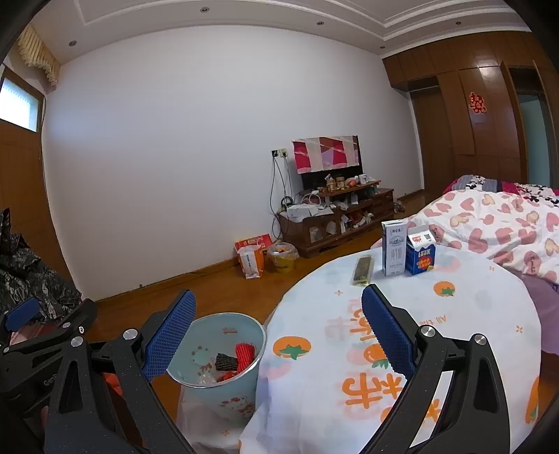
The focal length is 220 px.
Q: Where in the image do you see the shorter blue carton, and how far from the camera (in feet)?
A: <422, 257>, 1.4 ft
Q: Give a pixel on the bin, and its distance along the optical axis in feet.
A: <224, 391>, 0.9 ft
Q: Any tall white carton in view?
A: Yep.
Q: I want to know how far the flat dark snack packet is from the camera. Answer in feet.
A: 1.6 ft.
